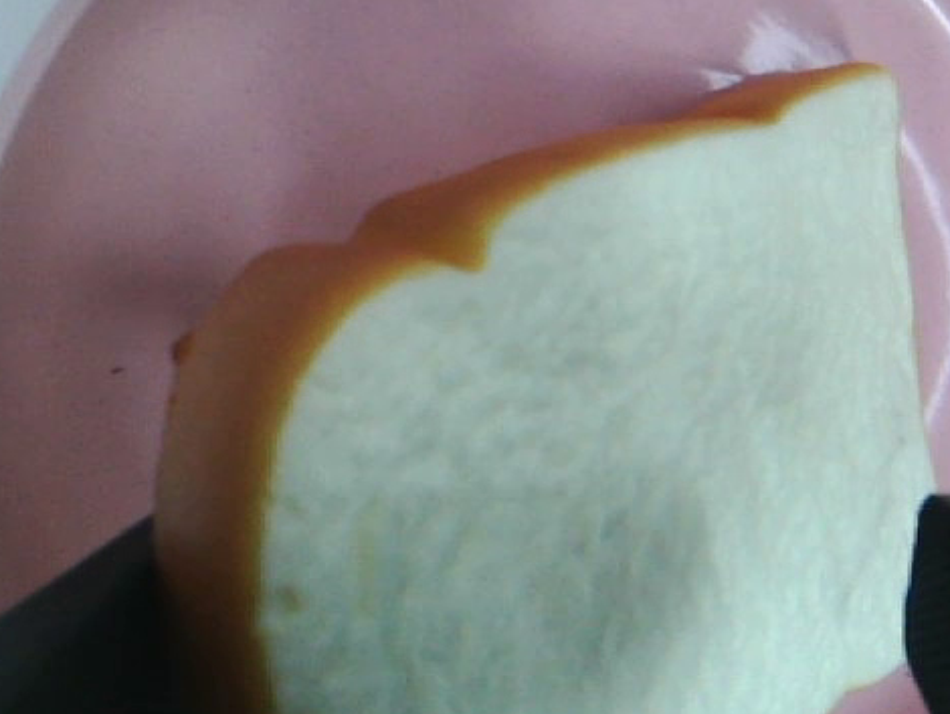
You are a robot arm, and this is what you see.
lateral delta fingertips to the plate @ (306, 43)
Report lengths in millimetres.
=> Left by 40 mm.
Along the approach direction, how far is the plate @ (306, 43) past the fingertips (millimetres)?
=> 62 mm.
